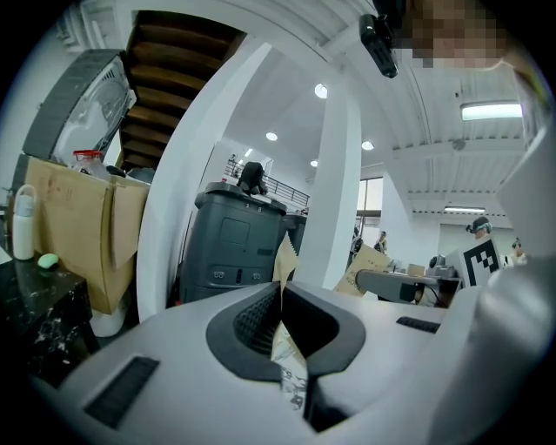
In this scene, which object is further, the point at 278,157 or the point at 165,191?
the point at 278,157

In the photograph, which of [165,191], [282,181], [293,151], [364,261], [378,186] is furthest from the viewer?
[282,181]

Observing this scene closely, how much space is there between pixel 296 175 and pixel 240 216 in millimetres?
7311

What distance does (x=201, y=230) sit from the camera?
0.637 metres

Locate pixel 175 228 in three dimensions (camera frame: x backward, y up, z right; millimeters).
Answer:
(-736, -44, -673)

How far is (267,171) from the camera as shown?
21.694 ft

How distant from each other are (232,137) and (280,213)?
6.481m

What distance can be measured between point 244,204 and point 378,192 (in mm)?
6580

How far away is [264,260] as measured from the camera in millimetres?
813

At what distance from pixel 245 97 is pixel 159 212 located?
565.7 cm

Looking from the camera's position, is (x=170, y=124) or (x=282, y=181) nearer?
(x=170, y=124)

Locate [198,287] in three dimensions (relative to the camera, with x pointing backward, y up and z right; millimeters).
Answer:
(-605, -353, -424)

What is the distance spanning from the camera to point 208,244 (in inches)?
24.96

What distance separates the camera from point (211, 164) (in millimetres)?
1647

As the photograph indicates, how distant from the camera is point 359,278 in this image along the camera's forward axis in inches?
6.30

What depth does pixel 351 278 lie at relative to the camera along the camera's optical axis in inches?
6.88

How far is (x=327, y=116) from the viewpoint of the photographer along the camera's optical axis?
897 mm

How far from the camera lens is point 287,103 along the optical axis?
3897mm

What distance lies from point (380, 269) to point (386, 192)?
6.499m

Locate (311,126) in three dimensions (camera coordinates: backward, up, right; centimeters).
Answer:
(-474.7, 408.1, 141.0)

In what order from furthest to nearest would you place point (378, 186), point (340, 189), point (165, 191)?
point (378, 186) > point (340, 189) > point (165, 191)

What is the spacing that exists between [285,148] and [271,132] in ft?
3.802

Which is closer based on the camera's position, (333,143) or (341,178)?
(341,178)
